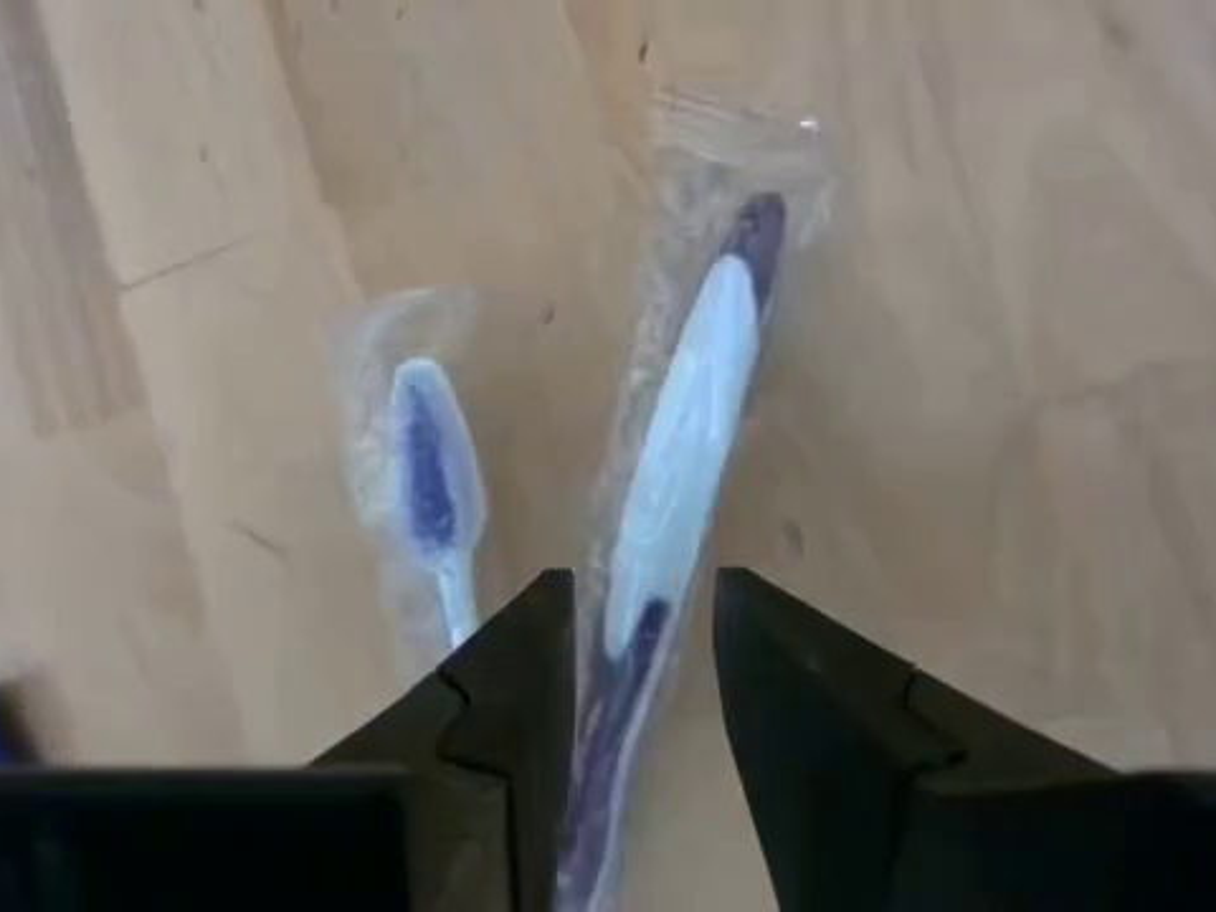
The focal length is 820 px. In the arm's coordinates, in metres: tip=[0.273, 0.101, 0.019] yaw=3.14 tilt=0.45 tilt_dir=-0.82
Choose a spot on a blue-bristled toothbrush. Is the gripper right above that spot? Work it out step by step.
Blue-bristled toothbrush: at (672, 495)
Spot straight below the gripper: (654, 586)
Offset right in the image ≈ 0.003 m
Offset up in the image ≈ 0.014 m
Image right, in the arm's axes = (cos(yaw), sin(yaw)) = (cos(3.14), sin(3.14)) = (-1.000, 0.002)
Image up, in the arm's axes = (-sin(yaw), cos(yaw)) = (-0.002, -1.000)
Move = offset right × image right + offset up × image up = 0.003 × (-1.000, 0.002) + 0.014 × (-0.002, -1.000) = (-0.003, -0.014) m
New position = tip + move = (0.273, 0.101) + (-0.003, -0.014) = (0.270, 0.087) m
Distance to move = √((-0.003)² + (-0.014)²) = 0.014 m
Lined up (within 0.02 m)? 0.014 < 0.02, so yes
